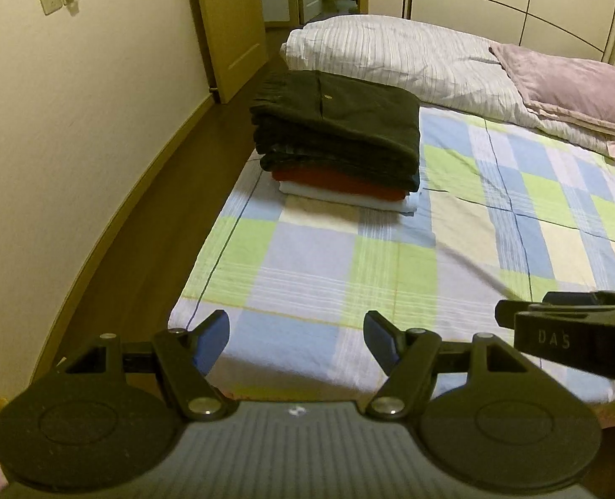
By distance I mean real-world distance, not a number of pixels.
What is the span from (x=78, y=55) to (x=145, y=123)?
504mm

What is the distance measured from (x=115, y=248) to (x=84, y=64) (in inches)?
30.03

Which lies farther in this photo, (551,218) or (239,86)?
(239,86)

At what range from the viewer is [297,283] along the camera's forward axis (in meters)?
0.489

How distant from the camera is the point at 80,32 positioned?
0.682 meters

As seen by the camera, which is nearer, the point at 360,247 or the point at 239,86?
the point at 360,247

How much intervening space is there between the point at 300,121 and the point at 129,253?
99.8 centimetres

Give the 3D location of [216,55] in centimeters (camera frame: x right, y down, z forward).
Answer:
(-48.5, -105.4, 143.1)

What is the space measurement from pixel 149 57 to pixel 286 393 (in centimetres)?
140.8

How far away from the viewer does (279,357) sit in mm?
426

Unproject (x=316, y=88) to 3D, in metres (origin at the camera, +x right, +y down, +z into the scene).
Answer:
(0.018, -0.290, 0.519)

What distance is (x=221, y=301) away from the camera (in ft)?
1.551

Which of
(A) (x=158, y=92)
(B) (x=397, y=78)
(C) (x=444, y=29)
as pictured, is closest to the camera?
(B) (x=397, y=78)

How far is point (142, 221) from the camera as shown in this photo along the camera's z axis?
4.020 ft

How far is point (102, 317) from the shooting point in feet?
3.216

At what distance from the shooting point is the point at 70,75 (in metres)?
0.731

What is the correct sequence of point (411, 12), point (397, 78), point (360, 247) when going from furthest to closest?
1. point (411, 12)
2. point (397, 78)
3. point (360, 247)

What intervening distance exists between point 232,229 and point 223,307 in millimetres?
151

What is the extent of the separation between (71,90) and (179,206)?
680 mm

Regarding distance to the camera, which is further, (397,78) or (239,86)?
(239,86)

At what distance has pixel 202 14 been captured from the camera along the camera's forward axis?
48.03 inches

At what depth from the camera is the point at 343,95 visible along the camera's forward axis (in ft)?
1.699

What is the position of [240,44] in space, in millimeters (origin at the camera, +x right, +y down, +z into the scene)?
(-396, -1242, 1593)
